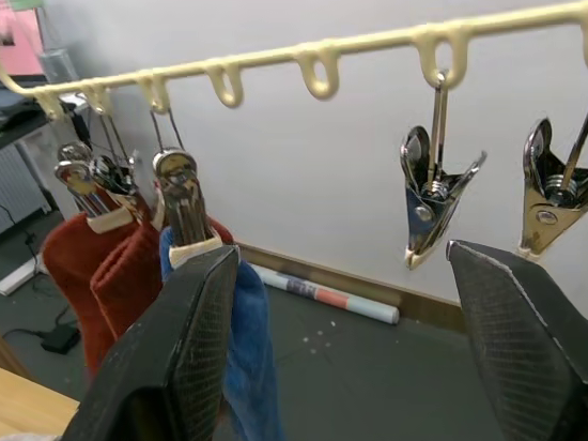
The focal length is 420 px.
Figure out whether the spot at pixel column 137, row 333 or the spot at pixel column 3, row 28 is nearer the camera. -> the spot at pixel column 137, row 333
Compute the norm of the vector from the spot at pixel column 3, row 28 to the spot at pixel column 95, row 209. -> 118.1 cm
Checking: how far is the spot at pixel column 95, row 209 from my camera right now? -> 22.3 cm
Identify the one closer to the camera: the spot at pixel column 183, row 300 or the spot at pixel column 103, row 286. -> the spot at pixel column 183, row 300
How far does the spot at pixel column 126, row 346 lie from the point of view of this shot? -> 6.7 cm
